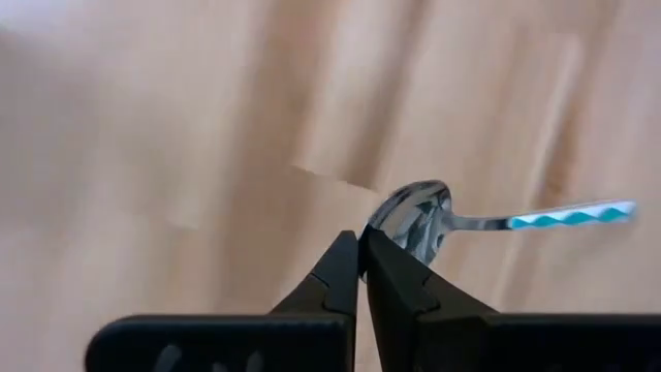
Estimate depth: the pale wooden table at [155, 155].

6.7 inches

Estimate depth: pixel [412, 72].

6.9 inches

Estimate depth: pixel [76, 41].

6.6 inches

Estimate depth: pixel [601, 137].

7.1 inches

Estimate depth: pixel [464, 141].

7.0 inches

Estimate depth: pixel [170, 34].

6.6 inches

